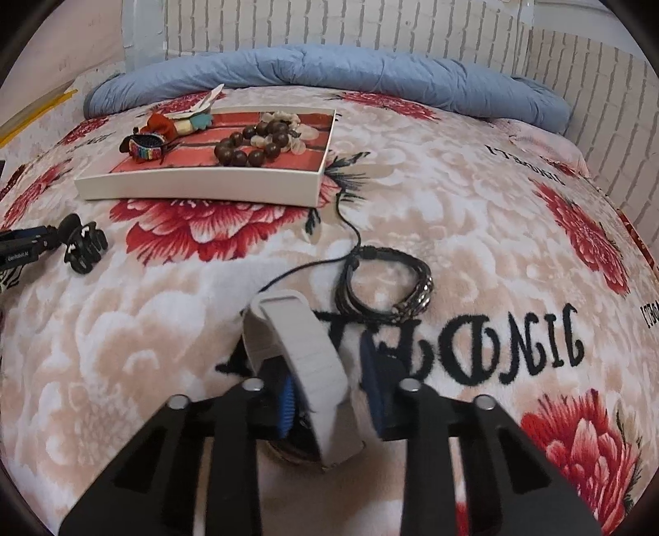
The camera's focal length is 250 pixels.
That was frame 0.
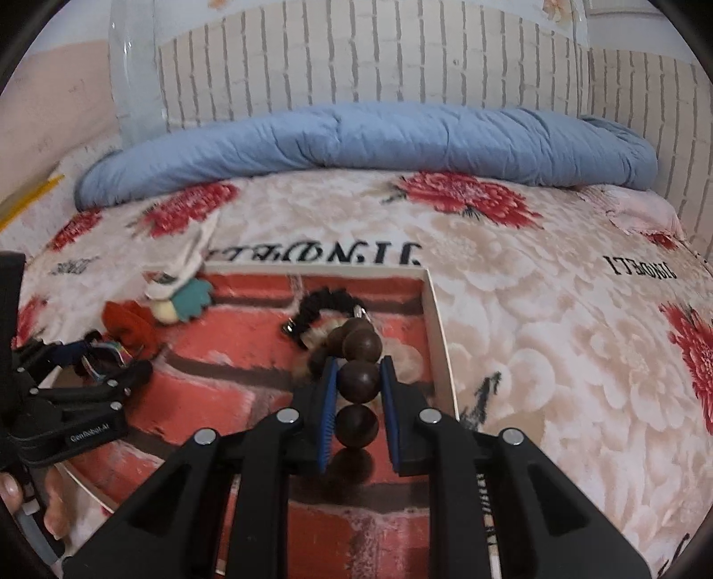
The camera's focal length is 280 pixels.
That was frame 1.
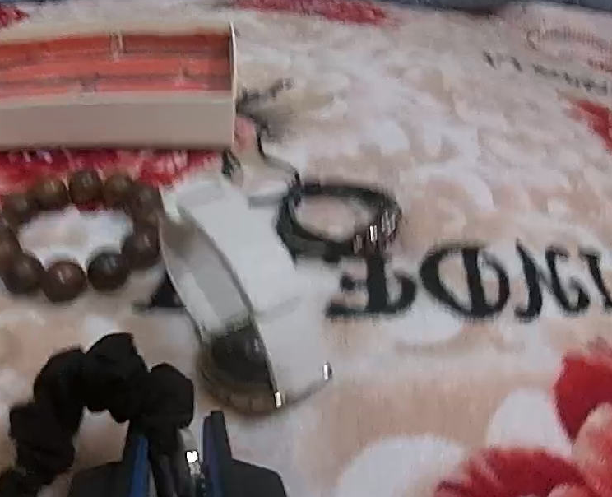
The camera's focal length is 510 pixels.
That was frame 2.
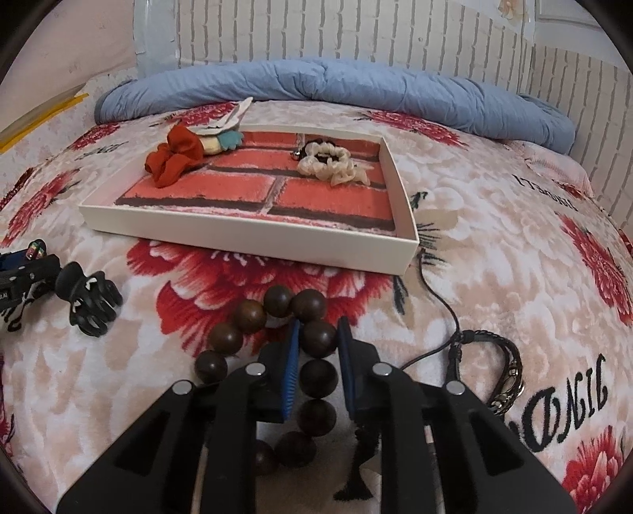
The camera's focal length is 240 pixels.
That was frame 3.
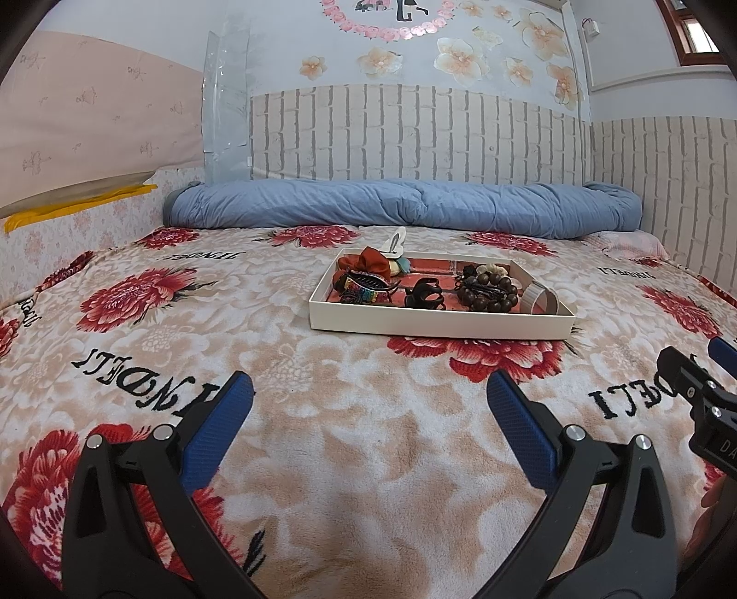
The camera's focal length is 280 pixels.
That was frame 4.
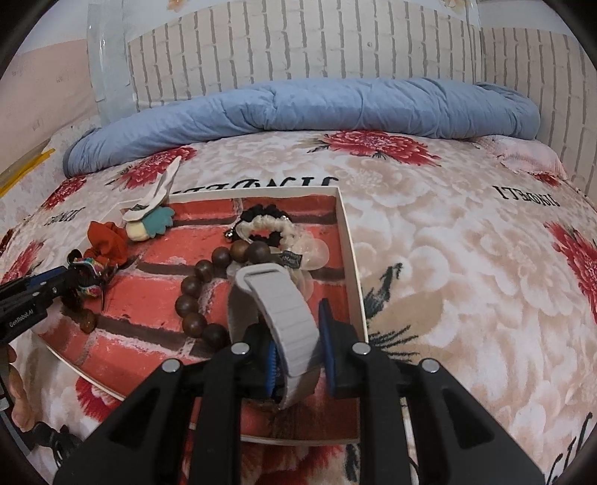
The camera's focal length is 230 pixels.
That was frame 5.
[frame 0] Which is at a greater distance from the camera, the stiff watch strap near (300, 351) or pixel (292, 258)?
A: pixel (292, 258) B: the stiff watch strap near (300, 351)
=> A
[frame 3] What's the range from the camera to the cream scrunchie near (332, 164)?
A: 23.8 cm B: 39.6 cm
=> A
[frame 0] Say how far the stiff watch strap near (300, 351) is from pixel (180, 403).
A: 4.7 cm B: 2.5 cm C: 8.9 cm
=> A
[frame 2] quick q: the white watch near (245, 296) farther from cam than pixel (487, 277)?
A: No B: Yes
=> A
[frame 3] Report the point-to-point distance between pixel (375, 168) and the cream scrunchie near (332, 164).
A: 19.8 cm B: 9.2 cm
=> B
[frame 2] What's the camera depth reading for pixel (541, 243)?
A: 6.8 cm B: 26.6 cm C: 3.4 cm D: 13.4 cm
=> B
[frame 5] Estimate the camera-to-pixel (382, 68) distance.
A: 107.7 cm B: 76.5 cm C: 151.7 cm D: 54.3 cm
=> B
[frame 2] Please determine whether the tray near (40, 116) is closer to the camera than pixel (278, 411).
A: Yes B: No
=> B
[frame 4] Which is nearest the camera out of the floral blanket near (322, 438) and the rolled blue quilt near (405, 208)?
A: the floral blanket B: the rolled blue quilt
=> A
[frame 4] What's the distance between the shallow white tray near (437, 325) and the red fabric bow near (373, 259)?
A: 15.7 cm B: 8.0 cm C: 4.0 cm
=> A
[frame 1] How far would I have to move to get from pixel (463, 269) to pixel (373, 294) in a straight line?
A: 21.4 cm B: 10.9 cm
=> B
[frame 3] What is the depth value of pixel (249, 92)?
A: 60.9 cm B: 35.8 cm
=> A
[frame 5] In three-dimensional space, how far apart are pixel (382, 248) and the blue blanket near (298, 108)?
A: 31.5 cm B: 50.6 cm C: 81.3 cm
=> B
